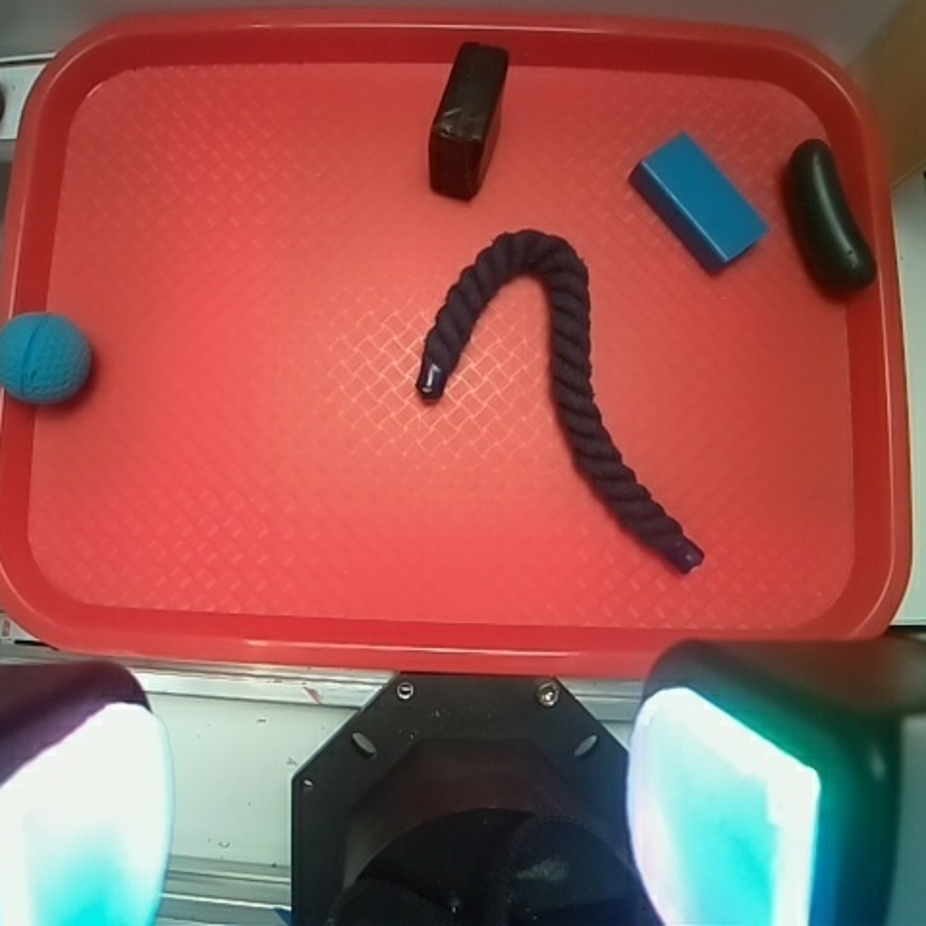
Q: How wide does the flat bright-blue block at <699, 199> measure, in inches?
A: 1.4 inches.
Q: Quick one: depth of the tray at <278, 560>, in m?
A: 0.286 meters.
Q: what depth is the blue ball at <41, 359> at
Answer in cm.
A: 26.9 centimeters.
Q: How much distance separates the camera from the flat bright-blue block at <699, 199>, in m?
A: 0.281 meters.
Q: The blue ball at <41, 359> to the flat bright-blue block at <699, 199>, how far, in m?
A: 0.301 meters.
